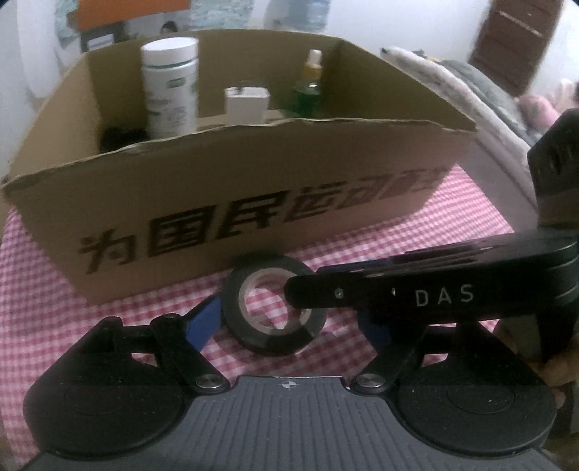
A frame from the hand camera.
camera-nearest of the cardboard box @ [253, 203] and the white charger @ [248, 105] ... the cardboard box
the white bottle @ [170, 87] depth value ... 19.3 cm
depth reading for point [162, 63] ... 17.2 cm
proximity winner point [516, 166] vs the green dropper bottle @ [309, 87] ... the green dropper bottle @ [309, 87]
